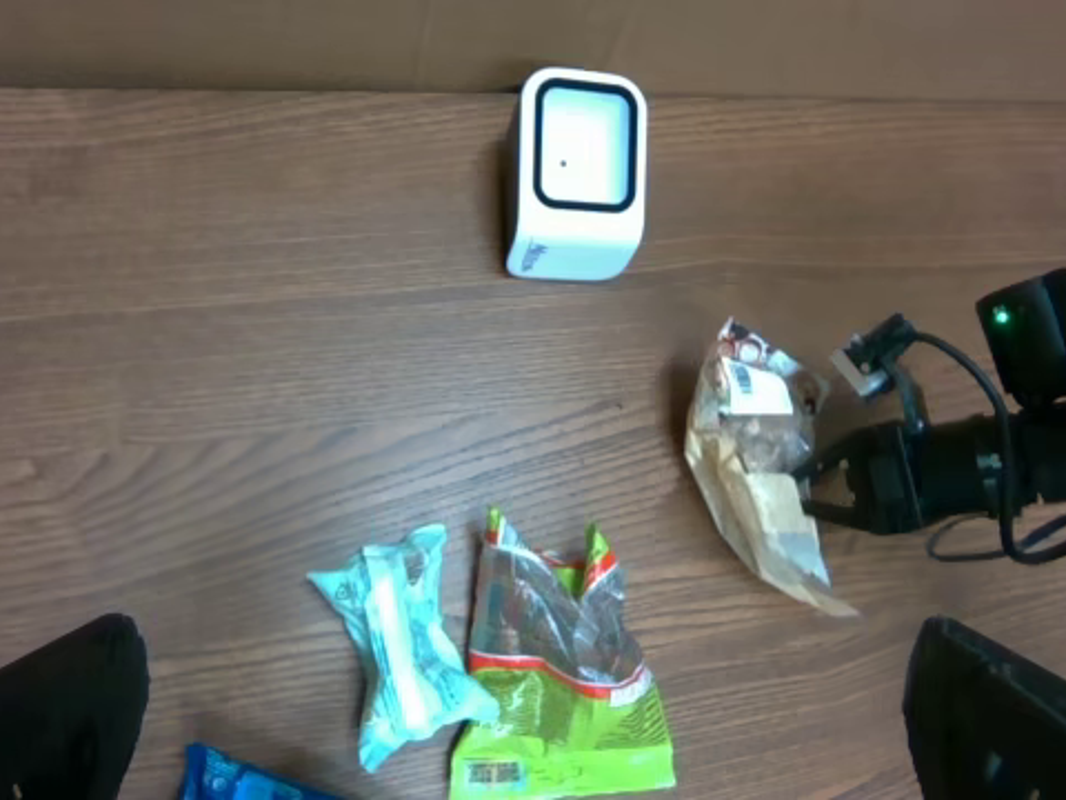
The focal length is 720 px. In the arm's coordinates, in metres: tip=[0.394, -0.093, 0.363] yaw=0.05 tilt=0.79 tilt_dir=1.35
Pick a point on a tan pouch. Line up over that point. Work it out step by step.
Tan pouch: pixel (760, 454)
Going straight down, the gripper lands at: (359, 627)
Error right in the picture: about 0.256 m
Error up in the picture: about 0.112 m
Picture right, in the arm's axes = (cos(yaw), sin(yaw)) = (cos(0.05), sin(0.05)) = (0.999, 0.050)
Picture up, in the arm's axes = (-sin(yaw), cos(yaw)) = (-0.050, 0.999)
Move = error right * picture right + error up * picture up = 0.256 * (0.999, 0.050) + 0.112 * (-0.050, 0.999) = (0.250, 0.125) m
New position = tip + move = (0.394, -0.093) + (0.250, 0.125) = (0.644, 0.032) m
Length of the move = sqrt(0.250^2 + 0.125^2) = 0.280 m
Lined up before moving (within 0.02 m)? 0.280 >= 0.02, so no
